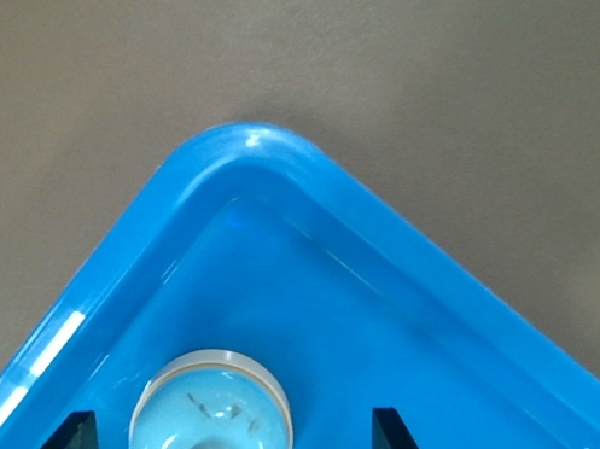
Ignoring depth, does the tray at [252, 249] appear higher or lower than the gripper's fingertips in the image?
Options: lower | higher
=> higher
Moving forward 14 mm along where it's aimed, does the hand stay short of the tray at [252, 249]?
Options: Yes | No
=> Yes
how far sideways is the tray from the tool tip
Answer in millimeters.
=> right: 6 mm
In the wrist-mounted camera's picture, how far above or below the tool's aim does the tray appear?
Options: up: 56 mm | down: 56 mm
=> up: 56 mm
